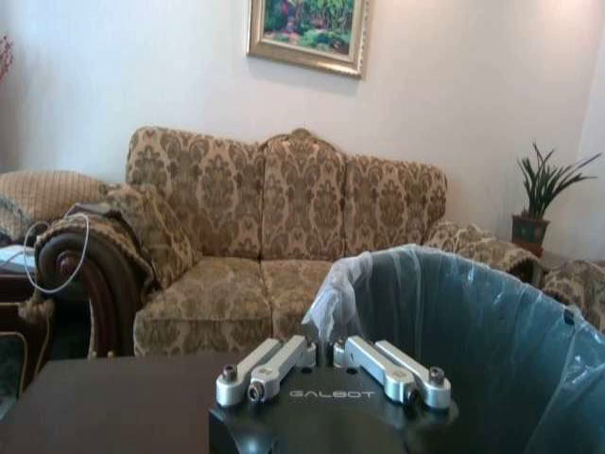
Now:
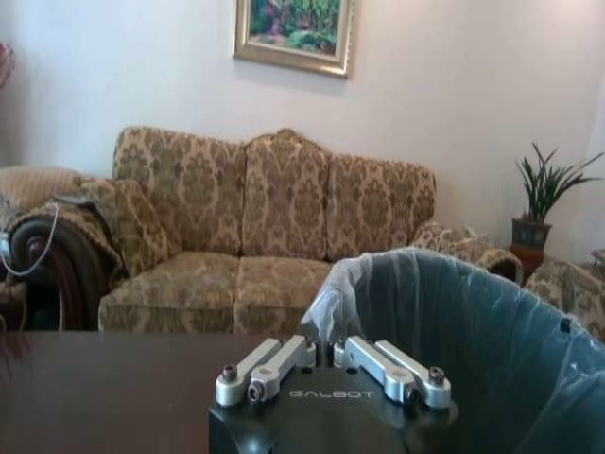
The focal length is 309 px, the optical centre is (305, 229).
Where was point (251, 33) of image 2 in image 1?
[266, 31]
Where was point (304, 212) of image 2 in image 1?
[323, 214]
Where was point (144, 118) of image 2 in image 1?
[154, 117]
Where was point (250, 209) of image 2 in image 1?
[269, 212]
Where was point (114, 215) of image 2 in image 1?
[143, 224]
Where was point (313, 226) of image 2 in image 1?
[332, 228]
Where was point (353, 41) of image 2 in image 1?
[366, 40]
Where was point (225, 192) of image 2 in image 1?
[244, 195]
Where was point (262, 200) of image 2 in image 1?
[282, 203]
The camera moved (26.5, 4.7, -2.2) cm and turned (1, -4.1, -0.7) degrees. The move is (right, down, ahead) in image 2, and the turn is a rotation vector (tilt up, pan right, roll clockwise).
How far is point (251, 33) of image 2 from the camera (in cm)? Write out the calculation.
Same point in image 1: (266, 31)
Lens distortion: small, but non-square pixels can throw off triangulation
Depth ≈ 211.2 cm
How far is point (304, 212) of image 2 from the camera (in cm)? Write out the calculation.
Same point in image 1: (323, 214)
Lens distortion: small
With the camera's turn undone = (323, 214) rotated by (-1, 4.1, 0.7) degrees = (345, 220)
Parallax in x = 345 − 304 = 41 px
Pixels from centre = 345 − 305 = 40 px
Depth = (focal length × move right − pixels from centre × move ahead) ÷ parallax = (309 × 26.5 − 40 × (-2.2)) ÷ 41 = (8188.5 − (-88)) ÷ 41 = 8276.5 ÷ 41 = 201.9 cm
